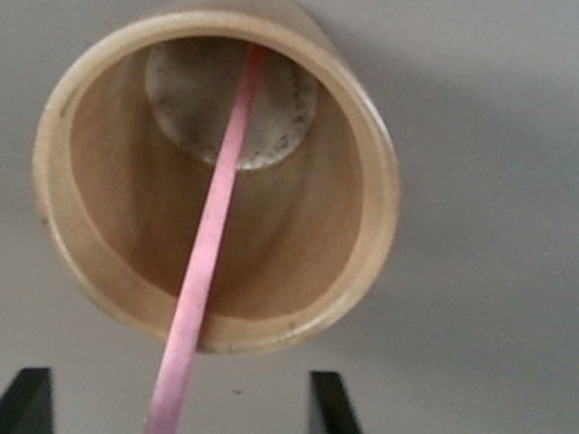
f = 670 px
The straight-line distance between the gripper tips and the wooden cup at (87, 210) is 0.053 meters.
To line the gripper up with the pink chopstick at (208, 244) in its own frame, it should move 0.005 meters to the right and 0.036 meters up.
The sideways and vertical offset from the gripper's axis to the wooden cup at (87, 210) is 0.024 meters to the left and 0.047 meters up.
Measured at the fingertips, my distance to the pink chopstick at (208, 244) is 0.040 meters.
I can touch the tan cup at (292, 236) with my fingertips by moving 0.031 meters to the right, 0.031 meters up and 0.046 meters forward.
